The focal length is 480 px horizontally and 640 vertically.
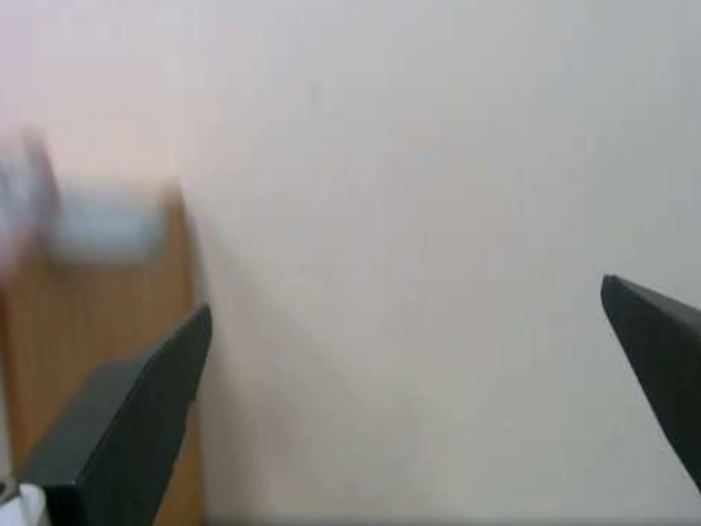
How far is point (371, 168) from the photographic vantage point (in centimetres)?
66.0

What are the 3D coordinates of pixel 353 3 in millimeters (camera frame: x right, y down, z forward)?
(5, -253, 625)

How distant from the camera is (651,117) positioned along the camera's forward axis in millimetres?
625

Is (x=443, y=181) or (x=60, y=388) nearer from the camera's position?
(x=60, y=388)

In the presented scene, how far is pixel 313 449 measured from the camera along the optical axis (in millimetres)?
737

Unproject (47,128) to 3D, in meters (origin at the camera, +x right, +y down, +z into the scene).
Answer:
(-0.414, -0.139, 0.674)

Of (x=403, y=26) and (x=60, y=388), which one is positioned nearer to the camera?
(x=60, y=388)

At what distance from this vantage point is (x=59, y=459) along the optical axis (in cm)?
7.8

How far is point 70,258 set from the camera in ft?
1.370

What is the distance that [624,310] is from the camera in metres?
0.112

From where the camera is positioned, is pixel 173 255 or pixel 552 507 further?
pixel 552 507

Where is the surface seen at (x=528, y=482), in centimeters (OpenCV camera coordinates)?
(27.4, 25.3, 72.7)

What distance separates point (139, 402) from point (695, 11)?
750 mm

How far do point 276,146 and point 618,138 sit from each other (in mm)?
462

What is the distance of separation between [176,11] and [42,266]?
35.8 centimetres

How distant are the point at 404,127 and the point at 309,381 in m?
0.307

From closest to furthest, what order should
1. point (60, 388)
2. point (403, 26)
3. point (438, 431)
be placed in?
point (60, 388) < point (403, 26) < point (438, 431)

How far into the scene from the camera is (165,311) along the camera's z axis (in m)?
0.605

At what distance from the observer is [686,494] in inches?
28.09

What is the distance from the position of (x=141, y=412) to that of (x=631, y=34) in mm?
701

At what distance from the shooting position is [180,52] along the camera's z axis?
648mm

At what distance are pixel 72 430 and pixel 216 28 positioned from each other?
2.052 ft

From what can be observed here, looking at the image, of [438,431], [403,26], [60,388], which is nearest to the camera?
[60,388]
